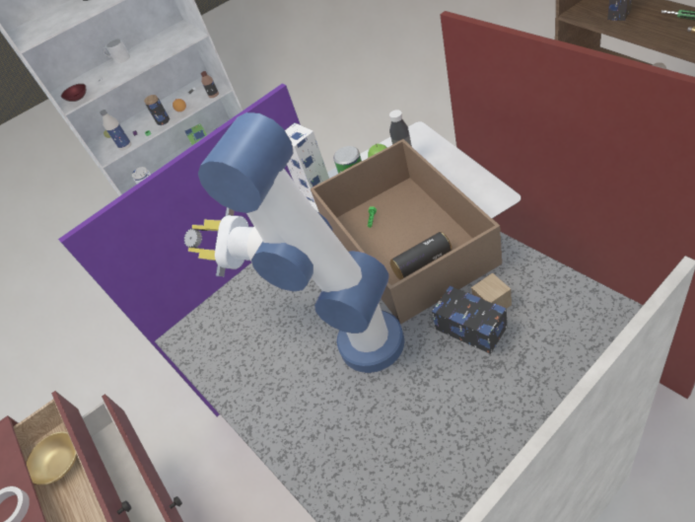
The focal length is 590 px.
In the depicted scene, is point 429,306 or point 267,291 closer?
point 429,306

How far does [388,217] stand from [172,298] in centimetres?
72.8

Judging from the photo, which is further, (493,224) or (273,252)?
(493,224)

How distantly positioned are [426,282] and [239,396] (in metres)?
0.45

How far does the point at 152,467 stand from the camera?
162.1cm

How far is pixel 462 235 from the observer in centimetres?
134.5

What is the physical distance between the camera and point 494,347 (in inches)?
44.85

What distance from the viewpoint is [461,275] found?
1225 millimetres

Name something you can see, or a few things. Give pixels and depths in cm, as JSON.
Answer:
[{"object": "box", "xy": [306, 160], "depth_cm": 144.6}, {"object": "can", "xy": [420, 255], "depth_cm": 127.2}, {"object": "block", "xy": [493, 291], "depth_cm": 116.1}]

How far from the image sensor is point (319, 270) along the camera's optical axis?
99.8 cm

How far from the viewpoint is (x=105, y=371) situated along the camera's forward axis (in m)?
2.41

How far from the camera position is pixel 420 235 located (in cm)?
137.6

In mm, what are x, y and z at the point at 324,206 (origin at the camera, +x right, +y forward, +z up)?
(-51, 1343, 123)

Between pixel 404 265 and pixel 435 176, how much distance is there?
234 mm

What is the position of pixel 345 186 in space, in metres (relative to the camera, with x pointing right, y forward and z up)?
(-0.004, 1.433, 0.181)

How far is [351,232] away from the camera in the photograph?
1437 mm

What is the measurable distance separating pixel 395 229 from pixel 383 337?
0.34 m

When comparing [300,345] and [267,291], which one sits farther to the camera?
[267,291]
